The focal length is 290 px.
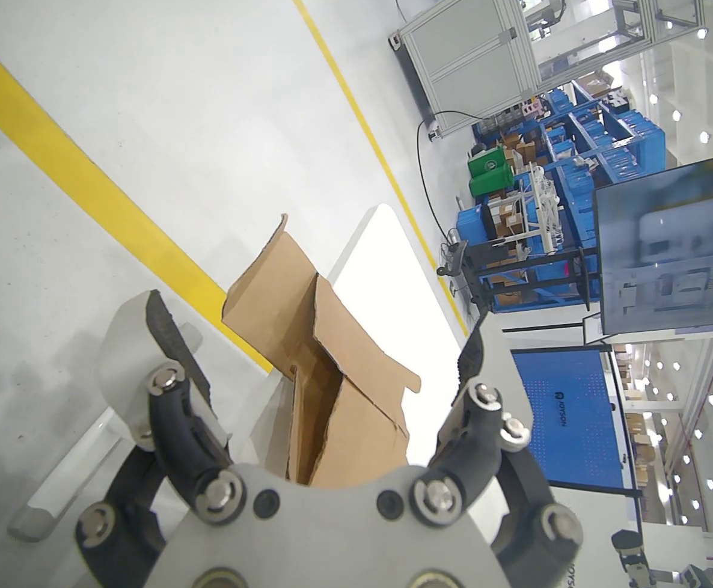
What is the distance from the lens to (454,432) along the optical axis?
80 millimetres

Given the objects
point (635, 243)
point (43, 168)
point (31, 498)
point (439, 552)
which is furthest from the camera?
point (635, 243)

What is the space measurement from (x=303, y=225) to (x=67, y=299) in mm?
778

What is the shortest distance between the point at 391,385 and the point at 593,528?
347.1 centimetres

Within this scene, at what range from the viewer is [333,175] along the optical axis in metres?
1.361

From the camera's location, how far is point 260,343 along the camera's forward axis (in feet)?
0.556

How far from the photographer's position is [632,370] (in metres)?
4.107

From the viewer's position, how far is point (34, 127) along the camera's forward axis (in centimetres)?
50.1

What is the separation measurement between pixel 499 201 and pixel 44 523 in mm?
3935

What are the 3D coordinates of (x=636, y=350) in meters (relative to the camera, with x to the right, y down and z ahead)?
(3.991, 0.804, 4.146)

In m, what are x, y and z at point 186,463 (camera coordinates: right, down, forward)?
(-0.038, 0.038, 0.059)

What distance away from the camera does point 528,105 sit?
464.3cm

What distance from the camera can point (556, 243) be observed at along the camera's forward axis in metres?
2.558

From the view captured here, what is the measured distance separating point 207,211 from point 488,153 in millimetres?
4235

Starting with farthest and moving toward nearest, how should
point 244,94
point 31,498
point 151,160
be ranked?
1. point 244,94
2. point 151,160
3. point 31,498

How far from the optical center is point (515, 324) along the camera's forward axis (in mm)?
3525

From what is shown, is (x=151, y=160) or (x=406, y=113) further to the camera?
(x=406, y=113)

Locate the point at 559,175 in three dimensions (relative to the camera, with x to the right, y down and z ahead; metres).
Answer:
(2.311, -1.352, 3.384)

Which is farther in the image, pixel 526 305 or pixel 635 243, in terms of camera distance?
pixel 526 305

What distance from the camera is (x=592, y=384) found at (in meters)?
3.133

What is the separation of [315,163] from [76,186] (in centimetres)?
88.9

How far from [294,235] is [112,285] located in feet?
2.018

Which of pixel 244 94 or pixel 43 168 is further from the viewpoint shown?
pixel 244 94
